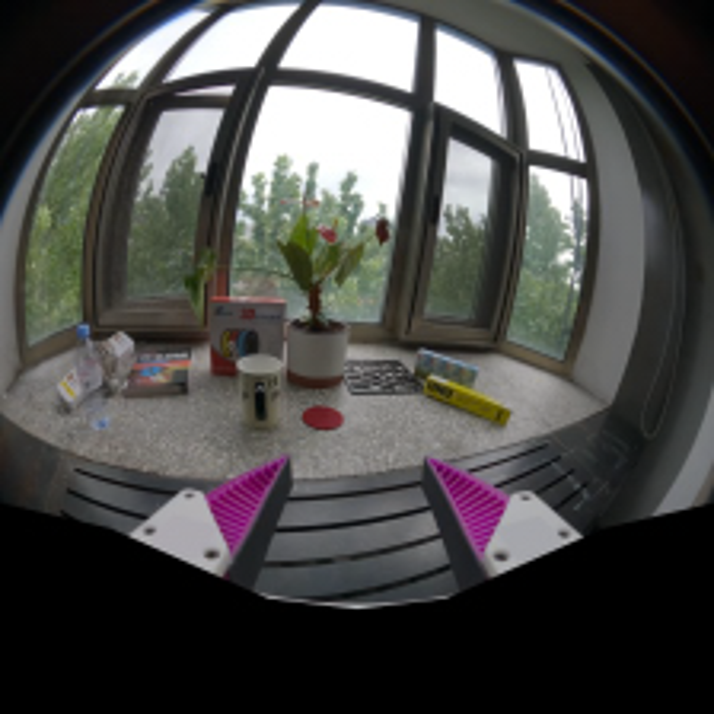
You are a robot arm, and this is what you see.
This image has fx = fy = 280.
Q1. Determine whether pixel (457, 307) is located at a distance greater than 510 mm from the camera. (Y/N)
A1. Y

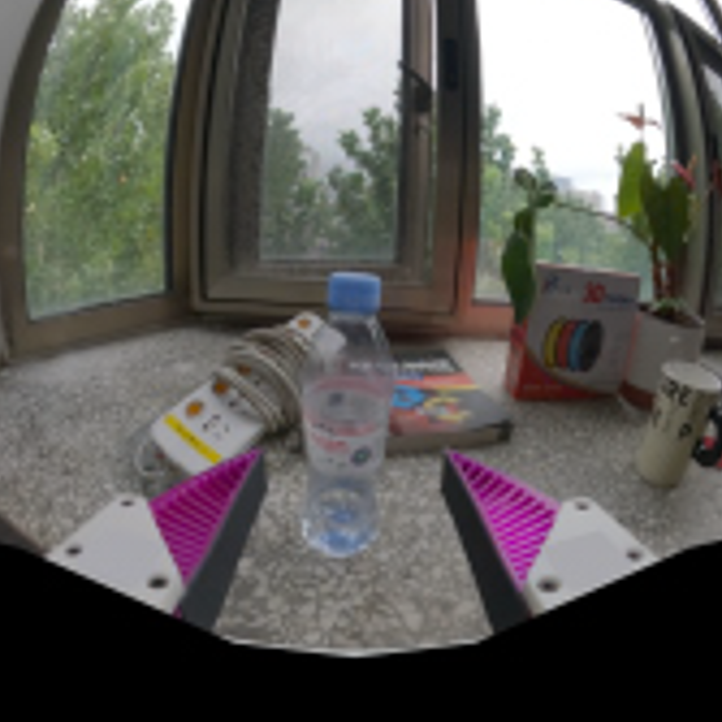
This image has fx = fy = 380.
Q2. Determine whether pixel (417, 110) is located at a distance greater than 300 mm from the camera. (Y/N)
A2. Y

